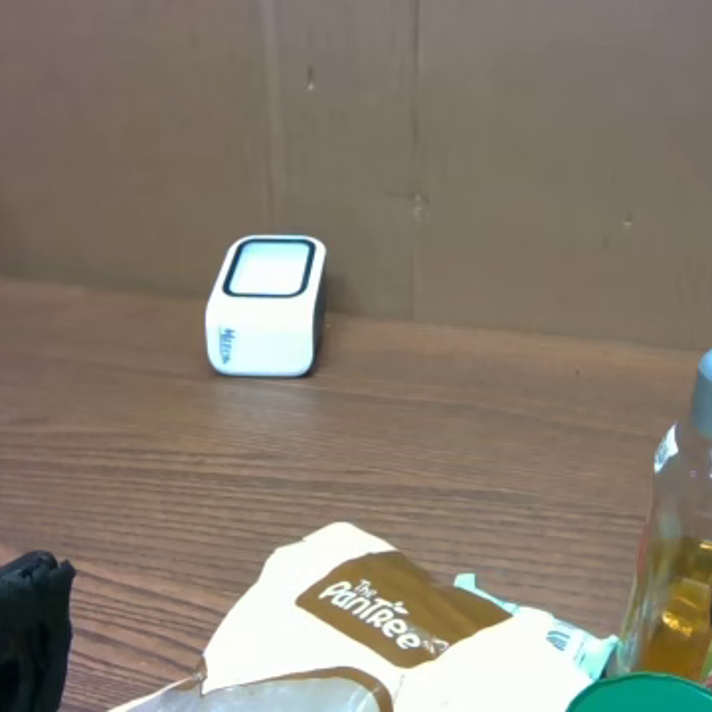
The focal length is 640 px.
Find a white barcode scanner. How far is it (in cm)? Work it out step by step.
Pixel: (266, 307)
Opposite edges: (208, 304), (323, 307)
Size in pixels = √((323 - 208)² + (307 - 304)²) = 115 px
True size ≈ 9.4 cm
Distance from the camera = focal length × true size / size in pixels = 640 × 9.4 / 115 = 52.3 cm
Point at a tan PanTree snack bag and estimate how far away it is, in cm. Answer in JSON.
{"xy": [349, 635], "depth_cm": 24.1}
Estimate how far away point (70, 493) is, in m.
0.402
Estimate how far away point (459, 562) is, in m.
0.350
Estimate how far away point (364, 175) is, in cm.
61.1
